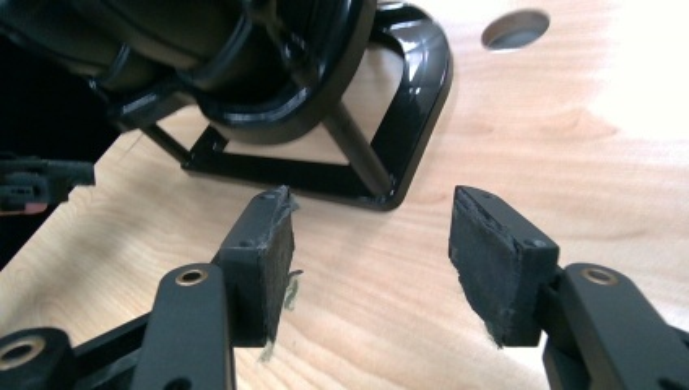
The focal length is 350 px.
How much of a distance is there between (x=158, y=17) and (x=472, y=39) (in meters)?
0.25

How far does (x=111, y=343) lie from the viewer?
62 mm

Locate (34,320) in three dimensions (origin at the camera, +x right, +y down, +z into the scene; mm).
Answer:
(-327, 134, 372)

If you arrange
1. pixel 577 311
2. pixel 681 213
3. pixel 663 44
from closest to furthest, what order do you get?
pixel 577 311, pixel 681 213, pixel 663 44

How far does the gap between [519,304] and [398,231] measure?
0.502ft

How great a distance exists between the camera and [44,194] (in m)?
0.29

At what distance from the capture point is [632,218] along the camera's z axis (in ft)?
0.56

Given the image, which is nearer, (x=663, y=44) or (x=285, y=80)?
(x=285, y=80)

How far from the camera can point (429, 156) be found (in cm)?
24.9

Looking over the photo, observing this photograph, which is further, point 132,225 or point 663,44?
point 132,225

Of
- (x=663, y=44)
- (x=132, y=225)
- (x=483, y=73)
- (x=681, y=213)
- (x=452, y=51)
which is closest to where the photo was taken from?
(x=681, y=213)

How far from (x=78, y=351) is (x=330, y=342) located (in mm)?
162

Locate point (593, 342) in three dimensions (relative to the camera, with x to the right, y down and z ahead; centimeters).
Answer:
(3.9, 2.3, 5.4)

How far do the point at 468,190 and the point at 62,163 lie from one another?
15.61 inches

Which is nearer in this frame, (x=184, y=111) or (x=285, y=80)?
(x=285, y=80)

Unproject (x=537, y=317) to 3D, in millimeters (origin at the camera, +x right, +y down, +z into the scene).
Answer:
(41, 26, 74)

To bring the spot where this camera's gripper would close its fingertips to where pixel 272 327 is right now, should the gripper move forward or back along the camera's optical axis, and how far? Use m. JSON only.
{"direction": "back", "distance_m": 0.032}

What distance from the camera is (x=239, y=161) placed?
340mm

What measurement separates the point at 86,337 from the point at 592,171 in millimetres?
412

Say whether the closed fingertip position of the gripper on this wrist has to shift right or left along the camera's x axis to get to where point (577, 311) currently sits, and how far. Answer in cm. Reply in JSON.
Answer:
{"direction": "right", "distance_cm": 3.2}

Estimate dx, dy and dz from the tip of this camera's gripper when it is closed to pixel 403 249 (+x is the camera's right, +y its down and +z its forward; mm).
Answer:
(28, 27, 106)

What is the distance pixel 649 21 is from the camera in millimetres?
227

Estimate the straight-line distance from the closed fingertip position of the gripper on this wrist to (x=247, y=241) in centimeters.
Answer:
4.9

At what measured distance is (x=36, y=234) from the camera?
1.631 feet

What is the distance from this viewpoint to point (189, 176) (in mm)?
390

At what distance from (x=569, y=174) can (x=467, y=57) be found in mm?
139

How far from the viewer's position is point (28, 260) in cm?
45.9
